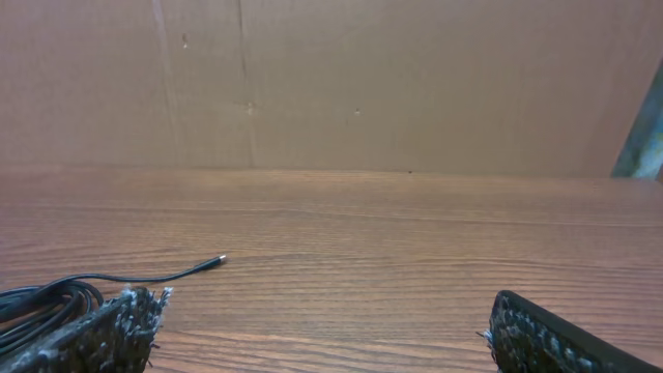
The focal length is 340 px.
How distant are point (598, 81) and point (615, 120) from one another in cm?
8.0

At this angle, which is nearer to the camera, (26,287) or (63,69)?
(26,287)

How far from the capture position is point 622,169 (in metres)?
0.59

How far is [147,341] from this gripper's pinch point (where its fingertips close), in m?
0.05

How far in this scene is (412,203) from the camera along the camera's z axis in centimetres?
51.4

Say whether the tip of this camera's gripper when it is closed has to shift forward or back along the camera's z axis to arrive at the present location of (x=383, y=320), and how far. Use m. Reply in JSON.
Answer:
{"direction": "forward", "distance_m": 0.221}

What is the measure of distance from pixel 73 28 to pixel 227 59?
0.854 ft

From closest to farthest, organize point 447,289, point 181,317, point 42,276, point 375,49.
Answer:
1. point 181,317
2. point 447,289
3. point 42,276
4. point 375,49

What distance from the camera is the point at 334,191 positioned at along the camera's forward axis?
552mm

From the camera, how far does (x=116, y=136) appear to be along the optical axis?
62.9 cm

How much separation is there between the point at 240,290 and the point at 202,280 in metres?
0.05

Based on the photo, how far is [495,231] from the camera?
0.45 m

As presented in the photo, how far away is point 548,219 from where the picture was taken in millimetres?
473

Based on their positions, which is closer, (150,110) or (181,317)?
(181,317)

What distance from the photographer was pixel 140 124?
2.022ft

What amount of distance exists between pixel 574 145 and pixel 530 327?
2.100 feet

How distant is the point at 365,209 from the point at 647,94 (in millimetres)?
498

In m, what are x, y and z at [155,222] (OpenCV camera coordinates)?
(-0.242, 0.052, 0.470)

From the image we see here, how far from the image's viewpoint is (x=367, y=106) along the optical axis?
22.73 inches

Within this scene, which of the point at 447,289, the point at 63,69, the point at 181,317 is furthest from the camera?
the point at 63,69

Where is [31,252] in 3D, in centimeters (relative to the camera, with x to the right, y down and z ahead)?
(-36.7, 8.3, 41.2)

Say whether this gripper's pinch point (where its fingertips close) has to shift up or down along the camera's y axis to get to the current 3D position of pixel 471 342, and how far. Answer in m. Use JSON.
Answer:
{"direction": "down", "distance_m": 0.104}

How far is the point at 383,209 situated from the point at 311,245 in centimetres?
13.4

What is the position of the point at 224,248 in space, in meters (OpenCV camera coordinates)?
(-0.129, 0.079, 0.418)

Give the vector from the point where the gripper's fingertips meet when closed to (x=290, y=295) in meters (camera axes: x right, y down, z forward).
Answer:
(-0.039, 0.079, 0.250)

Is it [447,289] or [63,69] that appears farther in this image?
[63,69]

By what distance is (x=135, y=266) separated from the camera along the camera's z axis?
1.268 ft
